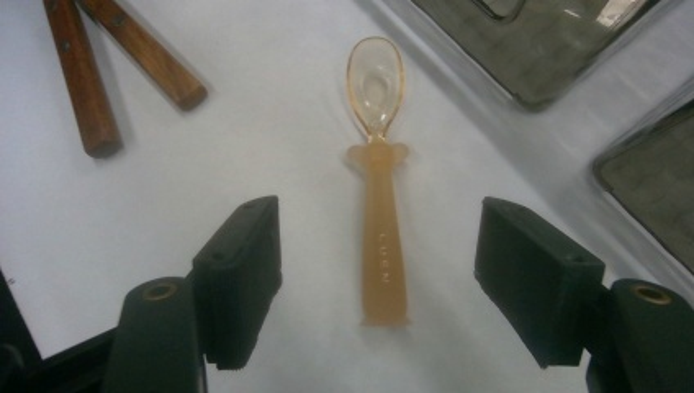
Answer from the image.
Q1. Locate a translucent orange spoon and estimate the distance from the camera (inches). It may not be in the frame, in which case answer null.
A1. (380, 221), 5.8 inches

Q2. The surface at (76, 241) is how far from the camera?
A2. The surface at (76, 241) sits about 6.5 inches away.

Q3. How far away does the surface at (598, 300) sit from the point where this was shot?
A3. Somewhere near 2.7 inches.

